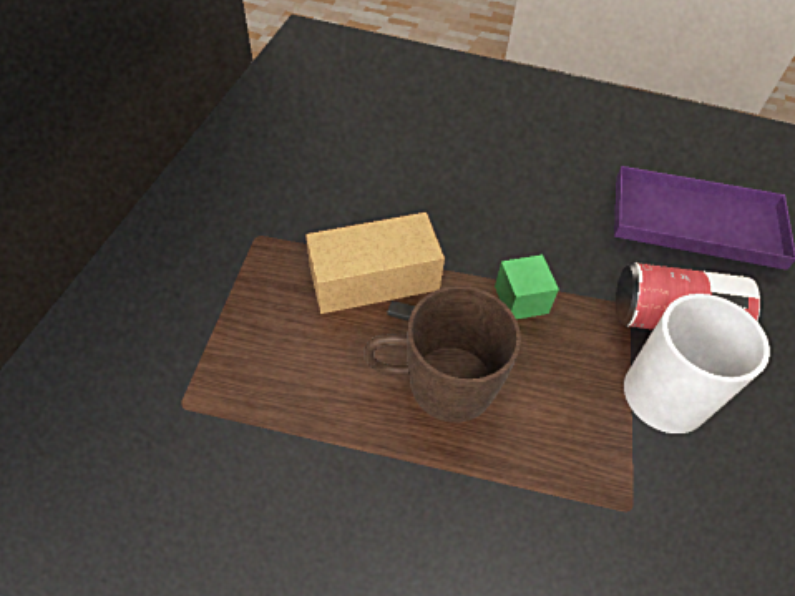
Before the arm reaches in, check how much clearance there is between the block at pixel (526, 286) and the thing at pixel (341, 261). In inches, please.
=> 2.4
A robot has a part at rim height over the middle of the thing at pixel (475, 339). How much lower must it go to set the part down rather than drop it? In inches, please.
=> 3.8
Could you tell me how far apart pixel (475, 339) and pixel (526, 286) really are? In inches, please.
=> 3.1
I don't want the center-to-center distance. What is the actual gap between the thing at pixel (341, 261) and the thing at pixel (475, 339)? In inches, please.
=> 2.5
